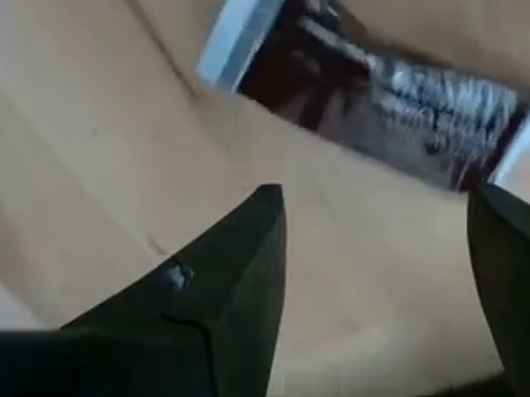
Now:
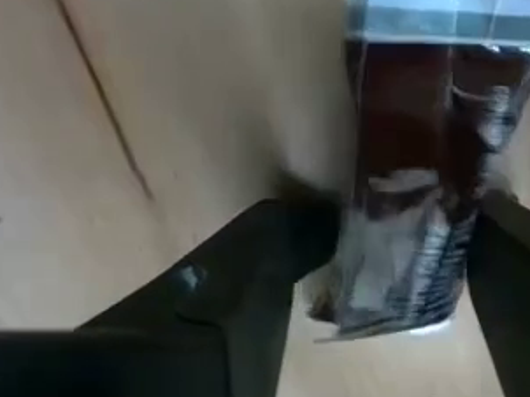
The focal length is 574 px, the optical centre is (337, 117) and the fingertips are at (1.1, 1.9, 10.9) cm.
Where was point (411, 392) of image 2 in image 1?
[452, 243]
